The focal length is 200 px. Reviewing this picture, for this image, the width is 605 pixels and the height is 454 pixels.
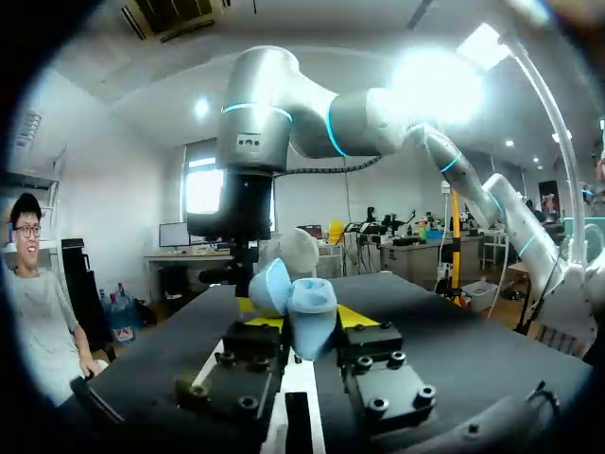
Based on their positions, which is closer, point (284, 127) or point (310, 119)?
point (284, 127)

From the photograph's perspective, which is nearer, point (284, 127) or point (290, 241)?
point (284, 127)

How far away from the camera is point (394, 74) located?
5.027ft

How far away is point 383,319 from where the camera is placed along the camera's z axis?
13.98 inches

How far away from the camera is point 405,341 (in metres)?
0.26

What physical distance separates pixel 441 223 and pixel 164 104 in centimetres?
384.2

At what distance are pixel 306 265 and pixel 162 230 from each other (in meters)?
2.29

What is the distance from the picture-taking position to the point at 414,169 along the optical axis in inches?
109.38

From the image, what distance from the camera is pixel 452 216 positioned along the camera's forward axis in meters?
2.59

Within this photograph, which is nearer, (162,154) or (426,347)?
(426,347)

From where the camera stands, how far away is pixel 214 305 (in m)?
0.48

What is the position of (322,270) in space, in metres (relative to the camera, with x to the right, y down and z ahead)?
(0.147, 0.496, 2.517)

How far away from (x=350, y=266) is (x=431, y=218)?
1.25 meters

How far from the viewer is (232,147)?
0.20m

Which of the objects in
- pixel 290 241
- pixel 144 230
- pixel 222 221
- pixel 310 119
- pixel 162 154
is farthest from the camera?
pixel 162 154

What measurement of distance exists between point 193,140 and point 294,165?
1736 millimetres

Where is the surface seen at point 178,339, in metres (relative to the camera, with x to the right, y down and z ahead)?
(-0.257, 0.208, 0.278)

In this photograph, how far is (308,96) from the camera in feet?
0.77

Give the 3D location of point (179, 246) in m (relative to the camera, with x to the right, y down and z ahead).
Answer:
(-1.824, 0.209, 2.307)

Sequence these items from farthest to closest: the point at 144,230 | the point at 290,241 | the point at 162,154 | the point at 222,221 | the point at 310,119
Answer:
the point at 162,154 → the point at 144,230 → the point at 290,241 → the point at 310,119 → the point at 222,221

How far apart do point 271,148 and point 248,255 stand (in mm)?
126

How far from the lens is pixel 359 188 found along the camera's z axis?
2.78 m

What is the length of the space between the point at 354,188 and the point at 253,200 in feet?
8.88
